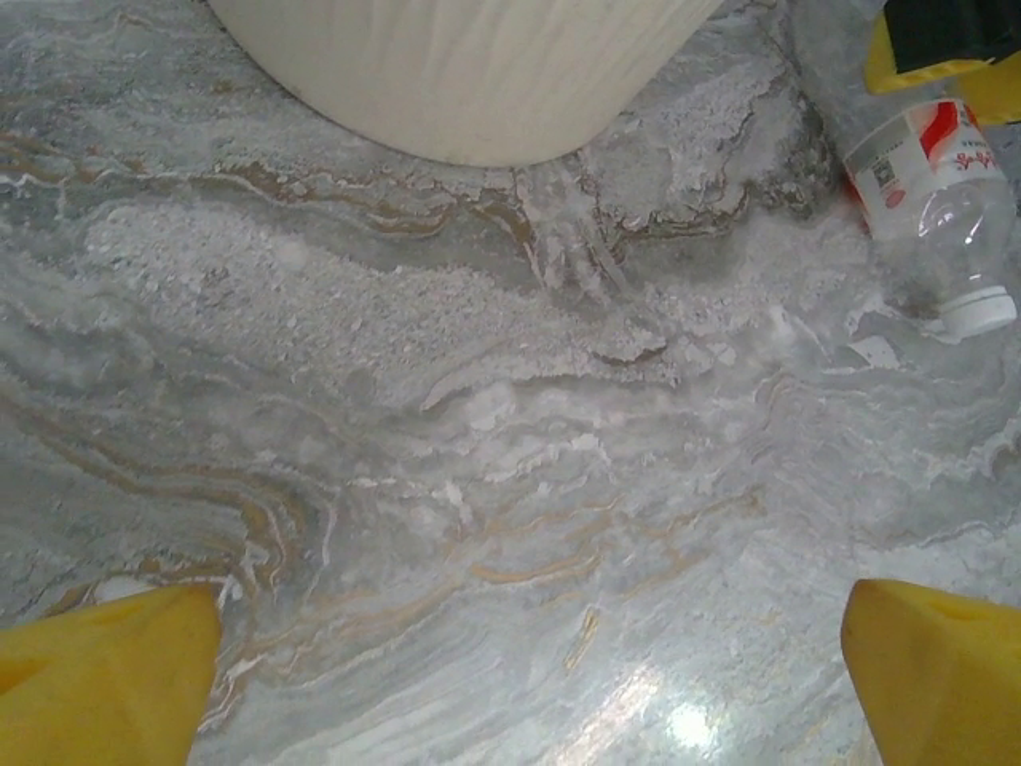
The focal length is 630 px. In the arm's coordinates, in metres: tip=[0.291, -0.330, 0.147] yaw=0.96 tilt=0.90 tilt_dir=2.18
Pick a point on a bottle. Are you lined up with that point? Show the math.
Bottle: at (930, 187)
Where the gripper would land if lowered straight down: (370, 624)
Error right in the image ≈ 0.263 m
Error up in the image ≈ 0.216 m
Image right, in the arm's axes = (cos(yaw), sin(yaw)) = (cos(0.96), sin(0.96)) = (0.574, 0.819)
Image up, in the arm's axes = (-sin(yaw), cos(yaw)) = (-0.819, 0.574)
Move = error right * image right + error up * image up = 0.263 * (0.574, 0.819) + 0.216 * (-0.819, 0.574) = (-0.026, 0.339) m
Goal = tip + move = (0.291, -0.330) + (-0.026, 0.339) = (0.265, 0.009) m
Length of the move = sqrt((-0.026)^2 + 0.339^2) = 0.340 m
Lined up (within 0.02 m)? 0.340 >= 0.02, so no
